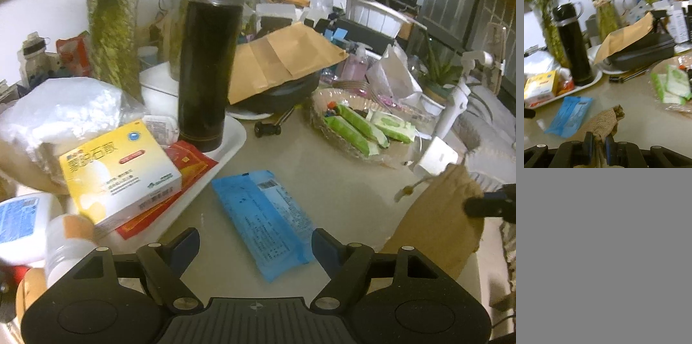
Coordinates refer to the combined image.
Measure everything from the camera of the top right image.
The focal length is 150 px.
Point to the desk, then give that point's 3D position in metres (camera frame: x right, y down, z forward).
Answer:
(643,112), at (0.077, 0.061, 0.334)

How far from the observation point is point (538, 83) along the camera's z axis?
0.456 metres

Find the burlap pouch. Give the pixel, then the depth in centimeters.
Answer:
(608,120), 14.0 centimeters

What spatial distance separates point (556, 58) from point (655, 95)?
36.4 cm

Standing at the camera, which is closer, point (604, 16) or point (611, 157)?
point (611, 157)

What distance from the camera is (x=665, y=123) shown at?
0.962 feet

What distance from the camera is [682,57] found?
44.5 centimetres

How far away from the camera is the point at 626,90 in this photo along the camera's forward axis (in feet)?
1.363

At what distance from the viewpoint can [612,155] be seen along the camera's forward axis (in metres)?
0.086

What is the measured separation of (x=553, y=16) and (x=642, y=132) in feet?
1.171

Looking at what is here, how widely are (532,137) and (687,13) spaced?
65.6 centimetres

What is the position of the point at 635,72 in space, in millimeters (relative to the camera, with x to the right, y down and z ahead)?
(81, -36, 464)

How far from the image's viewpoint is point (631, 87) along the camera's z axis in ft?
1.380

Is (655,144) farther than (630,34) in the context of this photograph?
No

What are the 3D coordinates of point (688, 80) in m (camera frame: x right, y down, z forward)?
(0.185, -0.011, 0.330)

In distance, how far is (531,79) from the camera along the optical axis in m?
0.485

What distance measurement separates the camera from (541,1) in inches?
17.05

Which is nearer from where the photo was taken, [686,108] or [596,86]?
[686,108]

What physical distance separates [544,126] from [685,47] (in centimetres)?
54.9
